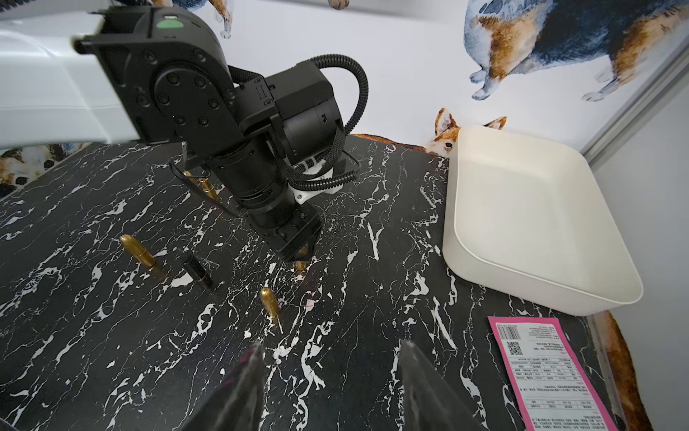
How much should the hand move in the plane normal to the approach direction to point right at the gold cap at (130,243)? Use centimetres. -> Go 31.6 centimeters left and 10.9 centimeters down.
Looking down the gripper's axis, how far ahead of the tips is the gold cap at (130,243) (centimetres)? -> 25.0 centimeters more.
